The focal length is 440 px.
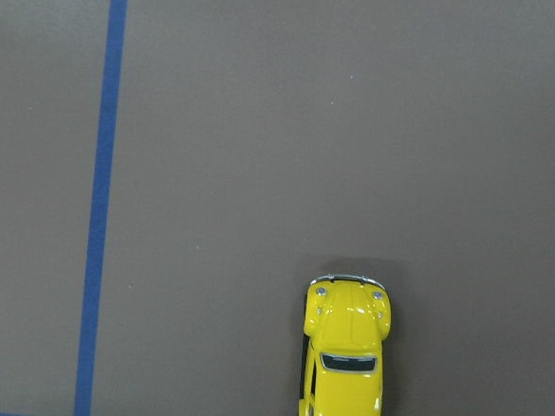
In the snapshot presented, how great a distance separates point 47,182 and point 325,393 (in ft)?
0.630

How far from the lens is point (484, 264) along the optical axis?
25.4 cm

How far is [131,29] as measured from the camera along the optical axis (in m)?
0.254

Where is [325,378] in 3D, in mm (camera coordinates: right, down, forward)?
(23, 81, 208)

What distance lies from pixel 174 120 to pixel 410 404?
0.214m

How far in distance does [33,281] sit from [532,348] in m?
0.293

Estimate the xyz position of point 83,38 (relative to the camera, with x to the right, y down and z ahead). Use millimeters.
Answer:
(-112, -98, 254)

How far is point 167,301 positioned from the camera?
0.843 feet

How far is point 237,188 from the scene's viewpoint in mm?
255

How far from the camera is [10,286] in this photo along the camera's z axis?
0.846ft

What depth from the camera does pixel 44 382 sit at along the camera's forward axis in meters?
0.258

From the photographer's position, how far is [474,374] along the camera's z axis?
25.5 cm

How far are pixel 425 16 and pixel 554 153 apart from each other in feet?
0.358

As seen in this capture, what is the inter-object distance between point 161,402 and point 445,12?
279mm

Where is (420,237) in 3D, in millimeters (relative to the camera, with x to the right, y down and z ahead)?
(83, 17, 254)

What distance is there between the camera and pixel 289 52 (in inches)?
9.94

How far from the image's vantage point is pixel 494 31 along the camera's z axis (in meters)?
0.251

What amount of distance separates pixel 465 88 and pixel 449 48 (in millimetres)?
25
